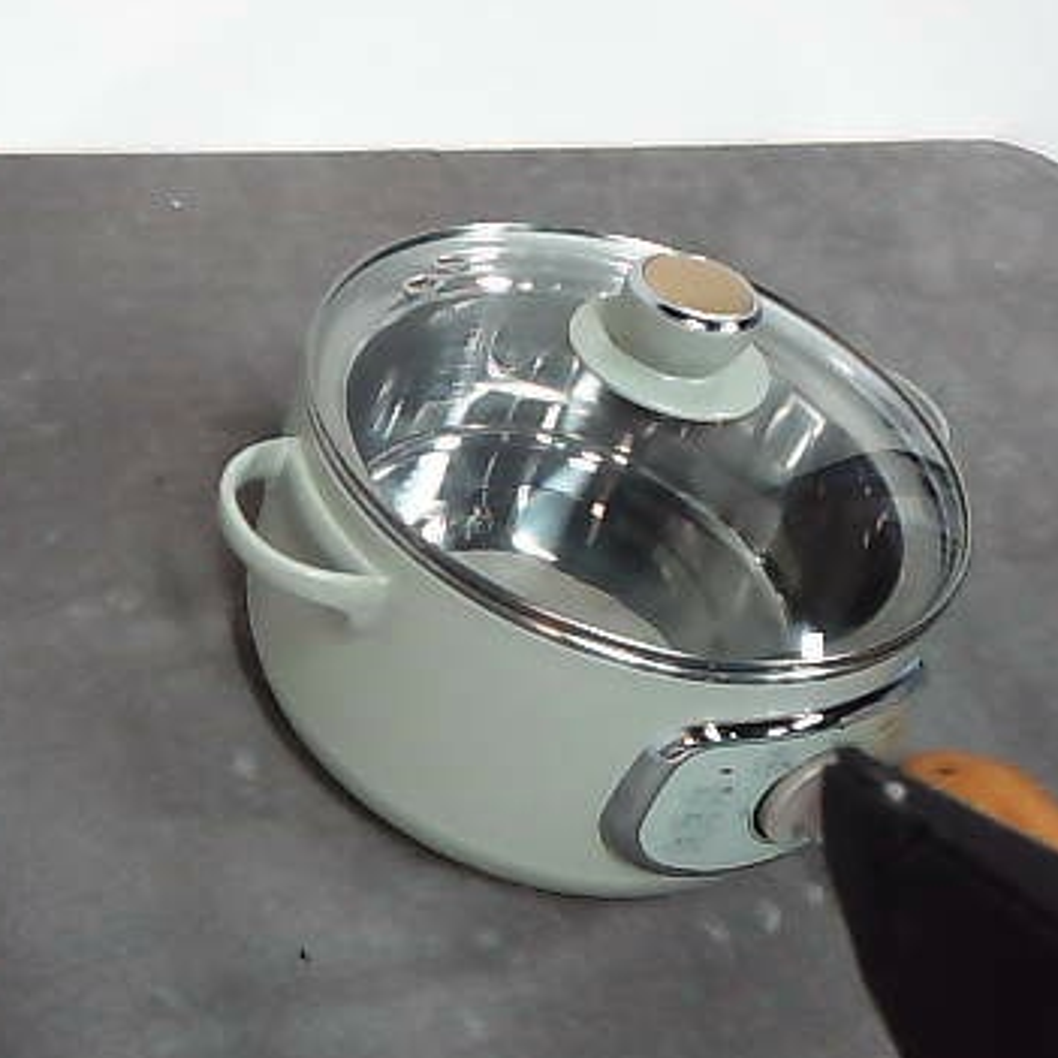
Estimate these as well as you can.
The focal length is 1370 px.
true length of the lid at pixel (628, 522): 24 centimeters
the lid at pixel (628, 522) camera range: 57 centimeters
